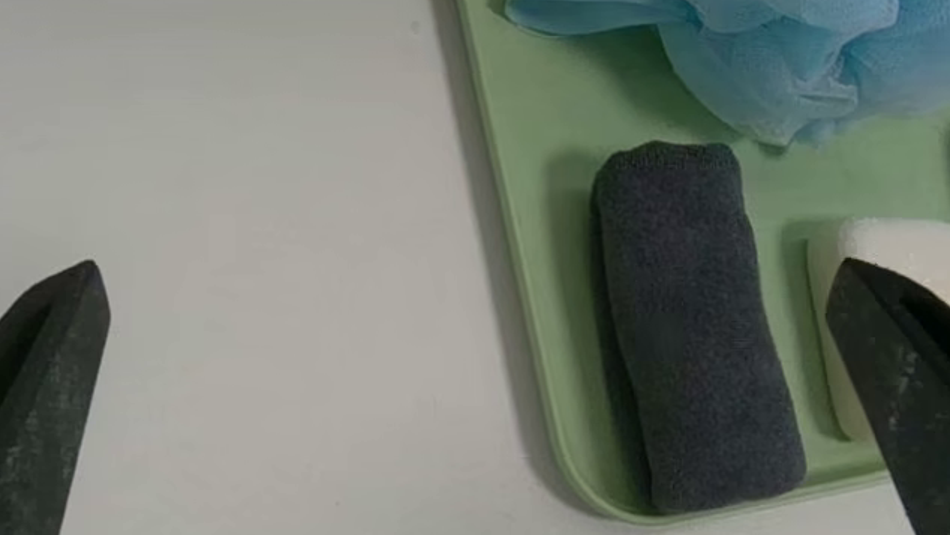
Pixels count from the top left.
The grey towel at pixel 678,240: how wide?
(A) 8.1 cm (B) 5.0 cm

B

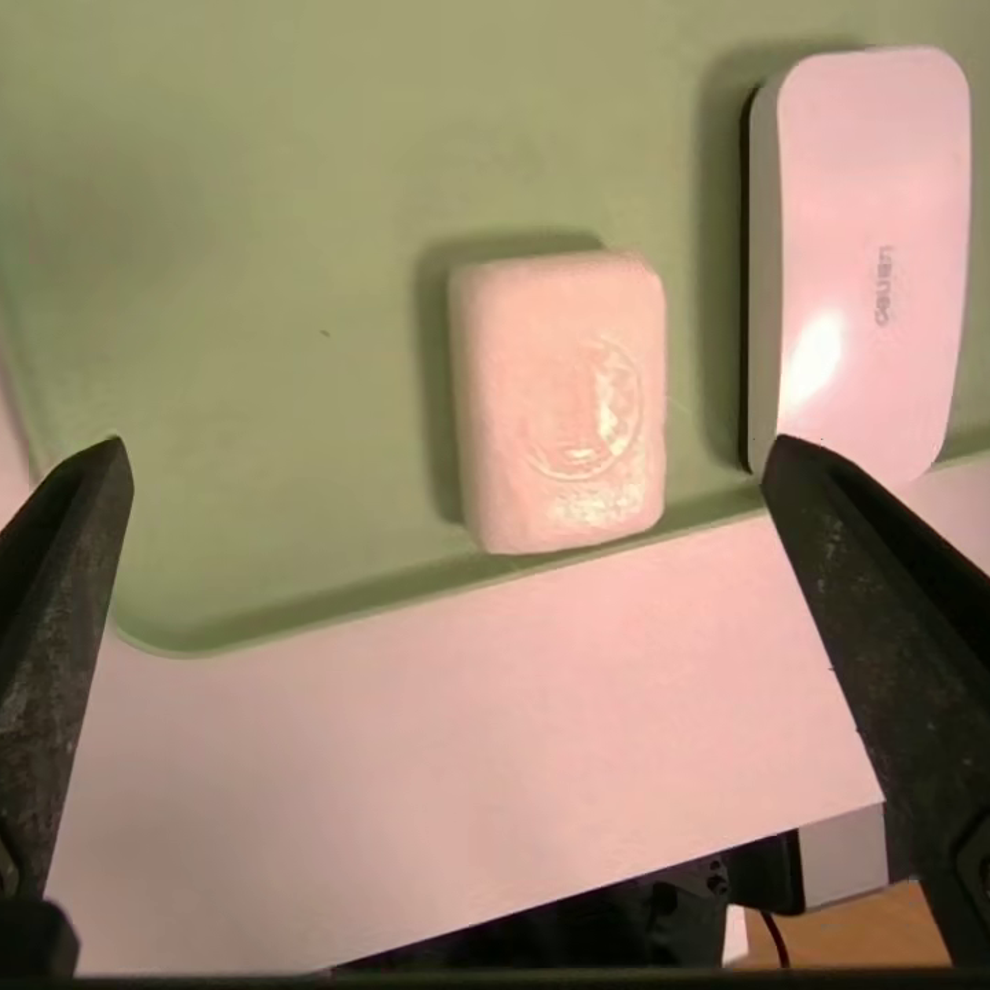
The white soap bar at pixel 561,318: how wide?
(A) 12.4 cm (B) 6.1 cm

B

